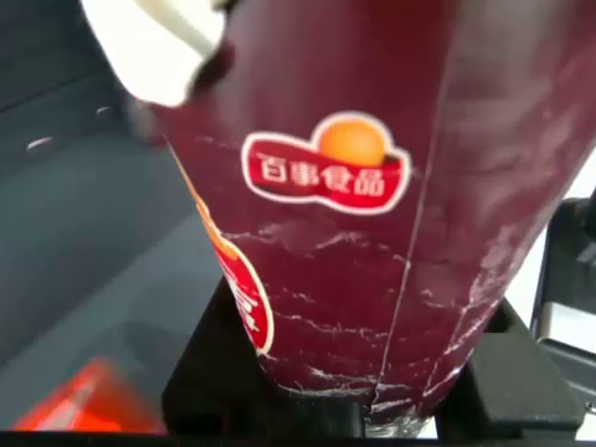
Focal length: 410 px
Query: Which of these two is further from the camera: point (145, 378), point (96, 119)?
Result: point (96, 119)
Query: I wonder if point (32, 298) is further away from the camera than point (533, 306). (yes/no)
Result: no
Query: Guess how far point (15, 57) is from the lens. (in cm) Number only.
Result: 33.8
